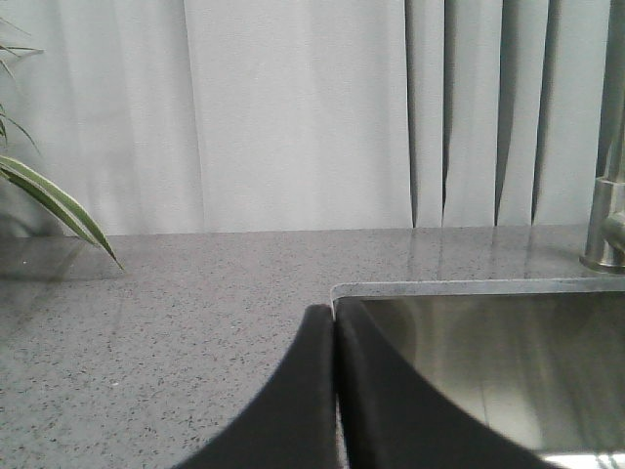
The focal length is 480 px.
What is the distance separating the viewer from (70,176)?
64.3 centimetres

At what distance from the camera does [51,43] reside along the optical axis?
597 millimetres

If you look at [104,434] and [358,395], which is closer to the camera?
[358,395]

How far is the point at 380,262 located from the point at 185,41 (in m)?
0.349

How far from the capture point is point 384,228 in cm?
65.1

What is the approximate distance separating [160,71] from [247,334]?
1.174ft

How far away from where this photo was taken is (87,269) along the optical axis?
538mm

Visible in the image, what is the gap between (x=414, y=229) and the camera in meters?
0.643

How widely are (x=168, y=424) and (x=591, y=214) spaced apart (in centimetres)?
45.3

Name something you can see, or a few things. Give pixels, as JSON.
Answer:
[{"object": "plant leaf", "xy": [59, 205]}]

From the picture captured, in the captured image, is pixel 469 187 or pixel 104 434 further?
pixel 469 187

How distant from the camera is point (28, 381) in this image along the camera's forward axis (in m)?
0.340

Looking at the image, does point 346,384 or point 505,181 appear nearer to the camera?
point 346,384

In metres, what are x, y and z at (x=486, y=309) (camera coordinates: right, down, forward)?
(0.174, 0.090, 0.457)

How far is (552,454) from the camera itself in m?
0.285

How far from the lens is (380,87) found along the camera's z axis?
60.0cm

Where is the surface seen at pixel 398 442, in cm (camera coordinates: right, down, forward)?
(1.3, 2.9, 6.3)

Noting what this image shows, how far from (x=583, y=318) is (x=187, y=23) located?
519mm
